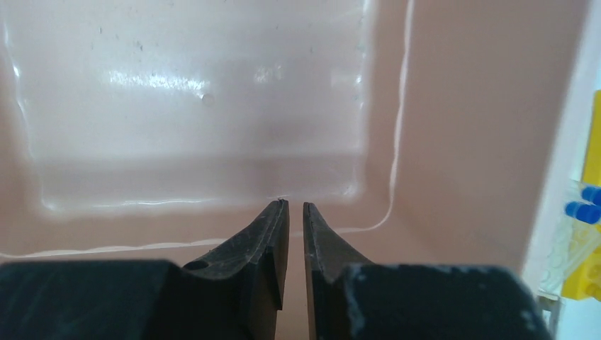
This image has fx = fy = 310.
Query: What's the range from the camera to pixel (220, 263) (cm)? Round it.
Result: Its depth is about 7 cm.
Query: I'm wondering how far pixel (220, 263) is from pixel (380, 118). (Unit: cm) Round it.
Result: Close to 18 cm.
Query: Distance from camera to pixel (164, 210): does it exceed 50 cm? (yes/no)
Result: No.
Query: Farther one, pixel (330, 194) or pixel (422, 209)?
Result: The more distant is pixel (330, 194).
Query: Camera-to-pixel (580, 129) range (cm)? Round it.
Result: Its depth is about 11 cm.
